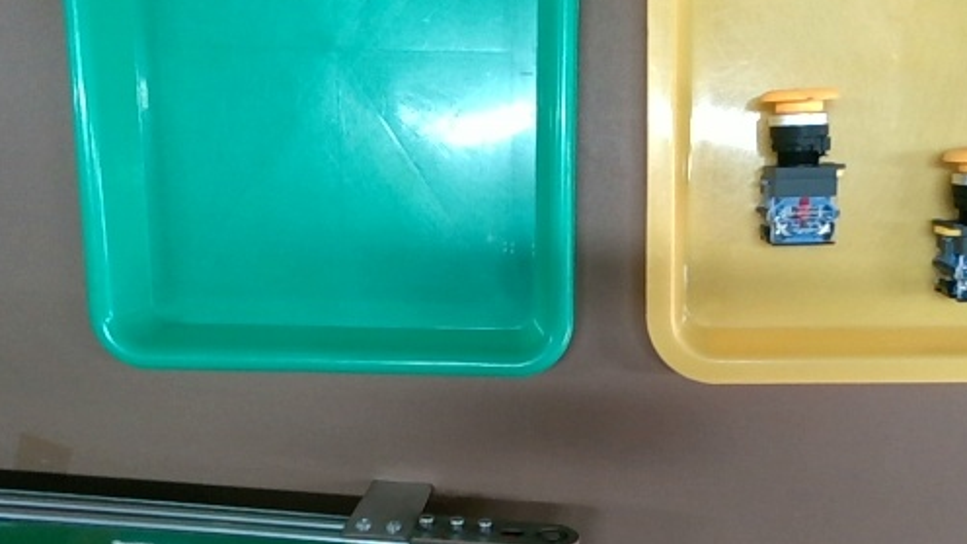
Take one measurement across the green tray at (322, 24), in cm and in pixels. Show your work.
True size: about 24.9 cm
Edge pixels: (75, 102), (574, 102)
Apparent size = 574 - 75 = 499 px
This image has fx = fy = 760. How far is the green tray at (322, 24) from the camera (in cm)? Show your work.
Distance from the camera = focal length * true size / apparent size = 760 * 24.9 / 499 = 37.9 cm
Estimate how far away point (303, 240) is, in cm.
40.9
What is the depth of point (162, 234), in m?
0.408
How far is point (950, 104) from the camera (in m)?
0.398
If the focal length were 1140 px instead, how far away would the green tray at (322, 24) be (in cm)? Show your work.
Distance from the camera = focal length * true size / apparent size = 1140 * 24.9 / 499 = 56.9 cm
